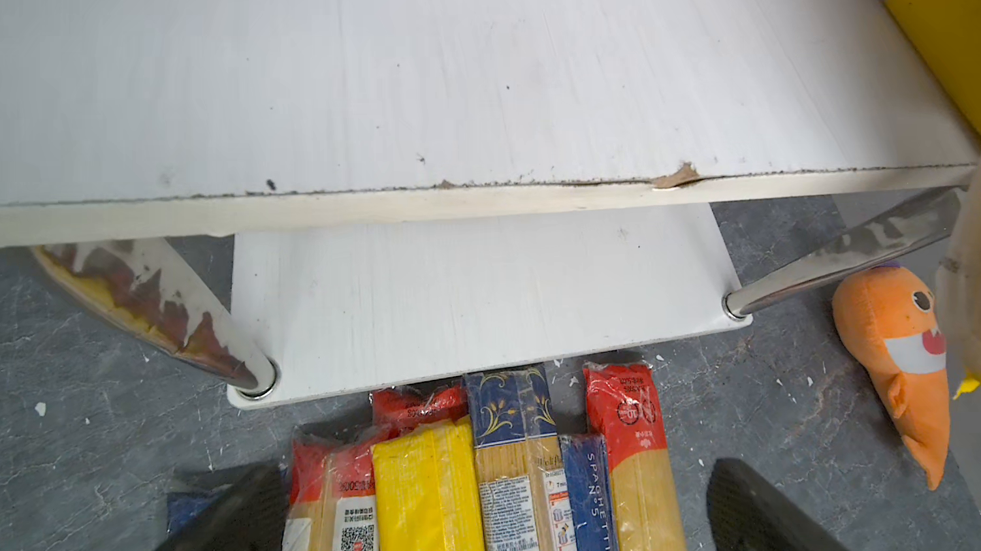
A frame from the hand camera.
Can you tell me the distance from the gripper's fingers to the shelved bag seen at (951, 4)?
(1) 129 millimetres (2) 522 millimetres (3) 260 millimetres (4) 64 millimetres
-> (3) 260 millimetres
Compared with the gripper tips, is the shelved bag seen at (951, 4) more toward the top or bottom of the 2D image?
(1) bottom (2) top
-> (2) top
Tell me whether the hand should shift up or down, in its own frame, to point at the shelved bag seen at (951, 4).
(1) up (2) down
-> (1) up
